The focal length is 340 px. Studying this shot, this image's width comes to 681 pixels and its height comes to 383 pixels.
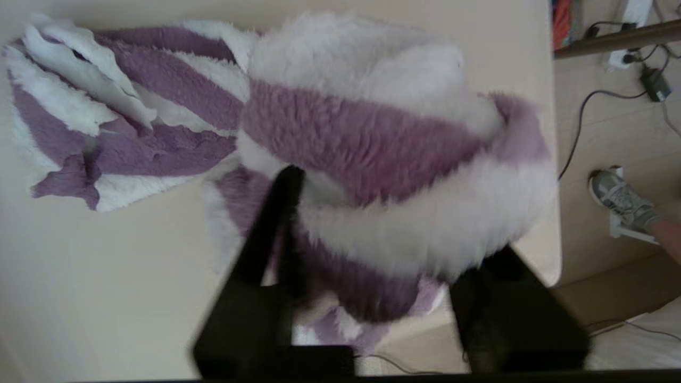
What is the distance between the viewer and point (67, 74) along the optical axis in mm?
173

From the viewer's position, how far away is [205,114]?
7.56 inches

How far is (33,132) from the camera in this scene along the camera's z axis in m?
0.17

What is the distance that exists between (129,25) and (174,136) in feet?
0.23

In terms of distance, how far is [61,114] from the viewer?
168 mm

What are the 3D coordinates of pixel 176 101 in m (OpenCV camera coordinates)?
(-0.091, -0.050, 0.186)

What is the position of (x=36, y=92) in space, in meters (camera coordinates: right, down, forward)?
(-0.150, -0.049, 0.166)

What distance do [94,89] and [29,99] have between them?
0.03 meters

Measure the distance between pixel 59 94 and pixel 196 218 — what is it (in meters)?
0.10

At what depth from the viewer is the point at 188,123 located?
0.629 feet

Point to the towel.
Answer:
(372, 138)

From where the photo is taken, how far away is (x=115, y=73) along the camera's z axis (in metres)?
0.17

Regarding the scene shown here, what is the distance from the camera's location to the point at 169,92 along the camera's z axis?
0.18 m

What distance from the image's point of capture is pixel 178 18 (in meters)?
0.20
